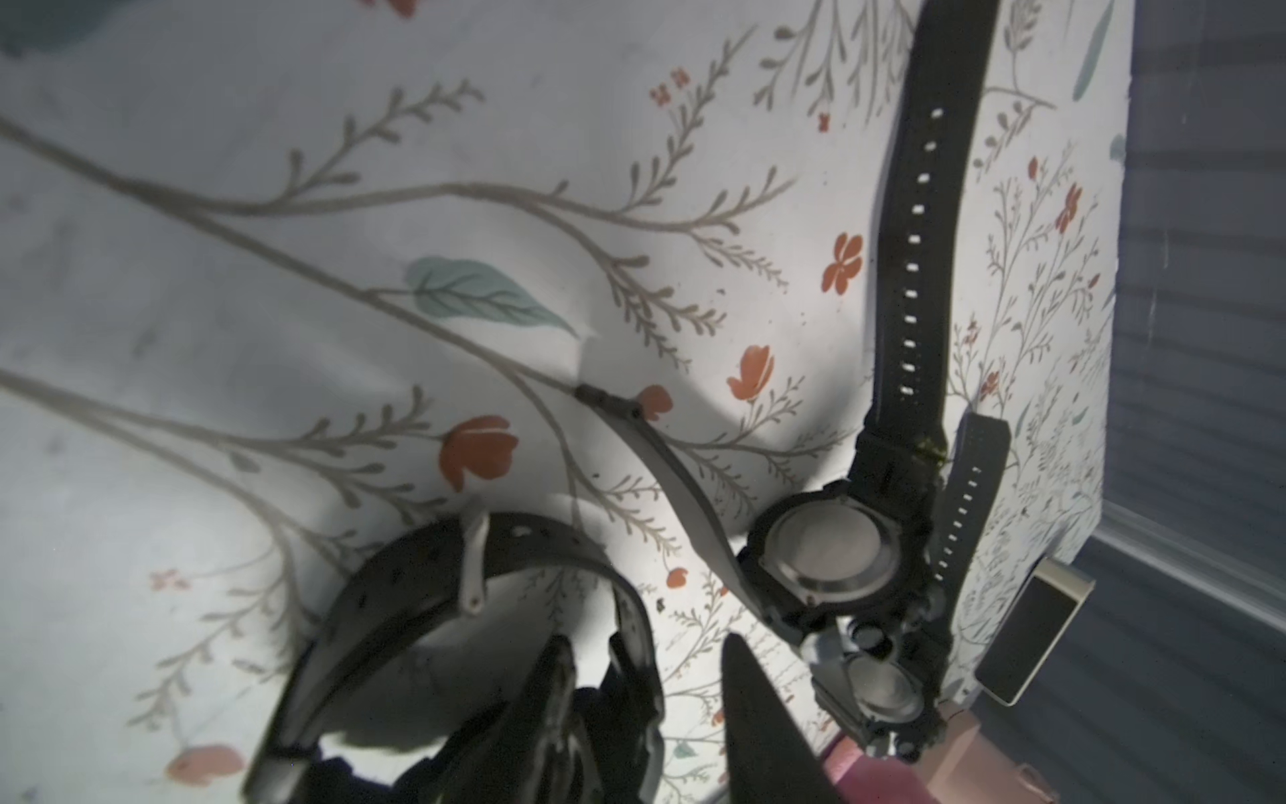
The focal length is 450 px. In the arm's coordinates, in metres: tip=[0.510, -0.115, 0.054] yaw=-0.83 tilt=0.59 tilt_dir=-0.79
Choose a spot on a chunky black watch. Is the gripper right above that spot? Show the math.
Chunky black watch: at (850, 567)
Spot straight below the gripper: (607, 606)
Error right in the image: about 0.064 m
Error up in the image: about -0.006 m (measured in the arm's xy plane; from this camera angle, the point appears above the landing spot)
Image right, in the arm's axes = (cos(yaw), sin(yaw)) = (cos(-0.83), sin(-0.83)) = (0.675, -0.738)
Image up, in the arm's axes = (-sin(yaw), cos(yaw)) = (0.738, 0.675)
Move = error right * image right + error up * image up = 0.064 * (0.675, -0.738) + (-0.006) * (0.738, 0.675) = (0.039, -0.051) m
New position = tip + move = (0.510, -0.115) + (0.039, -0.051) = (0.549, -0.166) m
Distance to move = sqrt(0.039^2 + (-0.051)^2) = 0.064 m
Lined up (within 0.02 m)? 0.064 >= 0.02, so no
